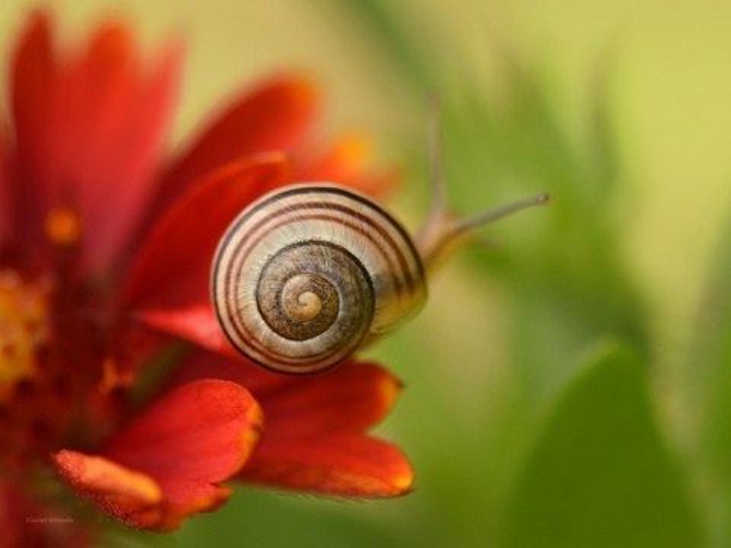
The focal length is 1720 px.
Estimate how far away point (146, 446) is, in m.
0.147
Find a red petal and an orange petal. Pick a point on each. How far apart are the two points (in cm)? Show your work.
Red petal: pixel (90, 134), depth ≈ 18.6 cm
Orange petal: pixel (316, 426), depth ≈ 14.8 cm
Gap in the image plane ≈ 3.8 cm
Depth gap = 18.6 − 14.8 = 3.8 cm
Straight-line distance = √(gap in the image plane² + depth gap²) = √(3.8² + 3.8²) = 5.4 cm
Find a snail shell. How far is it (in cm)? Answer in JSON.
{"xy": [312, 277], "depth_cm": 14.2}
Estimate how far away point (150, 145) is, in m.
0.179
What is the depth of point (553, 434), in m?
0.146
